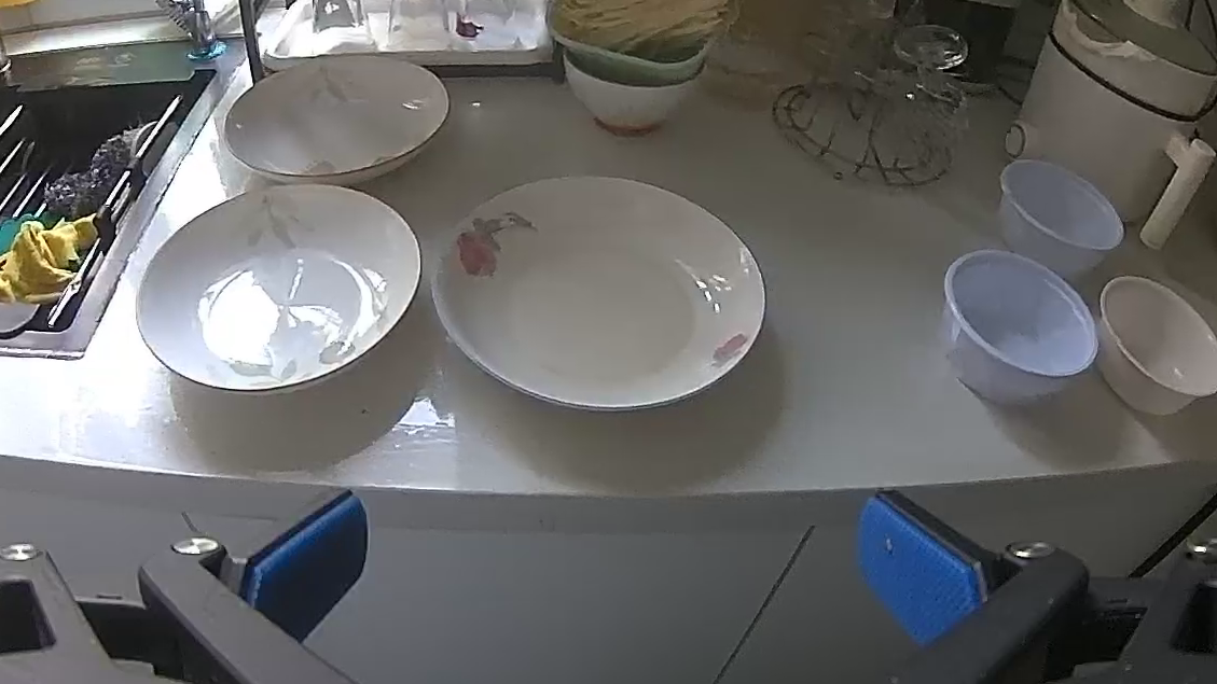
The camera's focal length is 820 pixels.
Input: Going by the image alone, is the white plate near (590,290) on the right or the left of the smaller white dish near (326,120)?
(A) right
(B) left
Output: A
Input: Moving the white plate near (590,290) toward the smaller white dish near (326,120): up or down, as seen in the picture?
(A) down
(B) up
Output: B
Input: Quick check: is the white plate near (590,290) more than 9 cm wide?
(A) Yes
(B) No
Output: A
